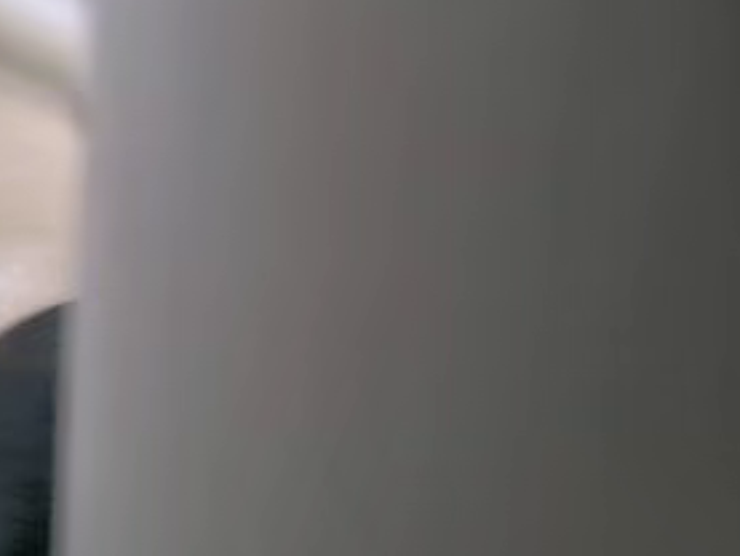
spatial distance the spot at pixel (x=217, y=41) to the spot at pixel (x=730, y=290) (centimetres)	2.2
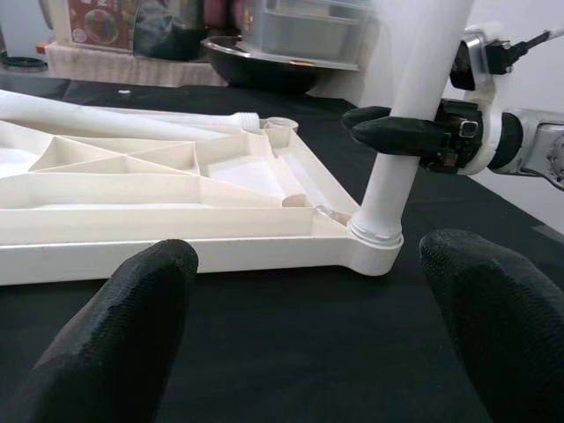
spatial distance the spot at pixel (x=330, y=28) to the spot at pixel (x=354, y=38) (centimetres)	6.9
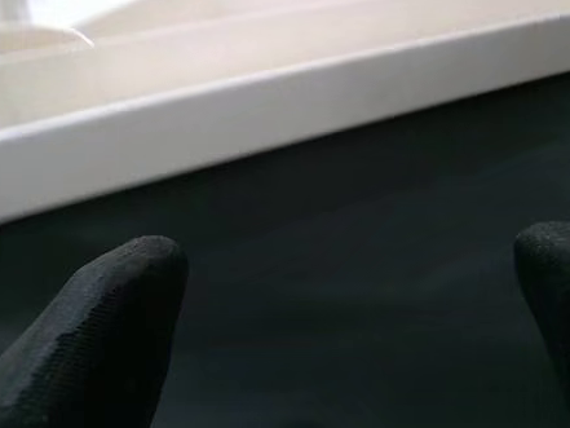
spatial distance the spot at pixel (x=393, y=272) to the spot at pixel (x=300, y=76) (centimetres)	7.4
